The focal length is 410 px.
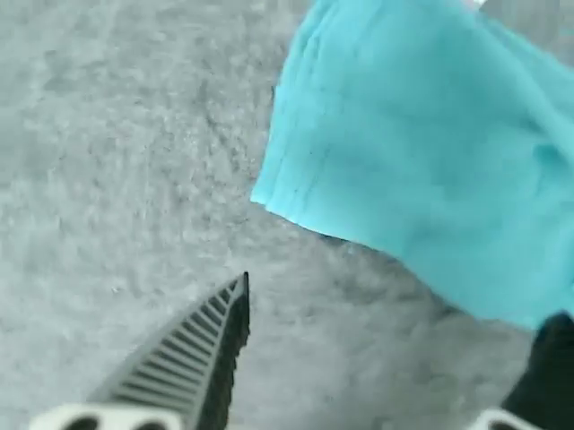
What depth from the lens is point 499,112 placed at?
17.4 centimetres

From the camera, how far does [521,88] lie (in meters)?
0.167

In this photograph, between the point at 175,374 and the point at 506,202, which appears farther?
the point at 506,202

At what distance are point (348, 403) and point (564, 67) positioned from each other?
18.4 centimetres

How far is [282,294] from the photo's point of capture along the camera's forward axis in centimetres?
19.8

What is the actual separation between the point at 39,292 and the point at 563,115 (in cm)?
25.1

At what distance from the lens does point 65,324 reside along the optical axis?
20.4cm

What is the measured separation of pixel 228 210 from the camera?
7.43 inches

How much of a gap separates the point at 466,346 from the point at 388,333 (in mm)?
43

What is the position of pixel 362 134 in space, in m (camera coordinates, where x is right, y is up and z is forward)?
(0.037, 0.034, 0.178)

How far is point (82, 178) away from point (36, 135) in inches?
1.06

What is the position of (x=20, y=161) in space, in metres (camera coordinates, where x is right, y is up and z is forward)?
(-0.118, 0.023, 0.187)

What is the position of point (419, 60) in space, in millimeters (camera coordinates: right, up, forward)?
(59, 63, 170)

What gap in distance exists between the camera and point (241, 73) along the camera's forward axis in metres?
0.174

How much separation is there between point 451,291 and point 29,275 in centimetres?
20.5

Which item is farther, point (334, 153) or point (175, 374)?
point (334, 153)

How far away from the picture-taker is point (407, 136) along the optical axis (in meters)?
0.180

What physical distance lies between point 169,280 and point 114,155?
0.063m

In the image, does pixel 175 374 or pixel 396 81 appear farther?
pixel 396 81

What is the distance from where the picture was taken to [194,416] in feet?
0.250

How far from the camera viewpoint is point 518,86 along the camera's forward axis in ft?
0.547
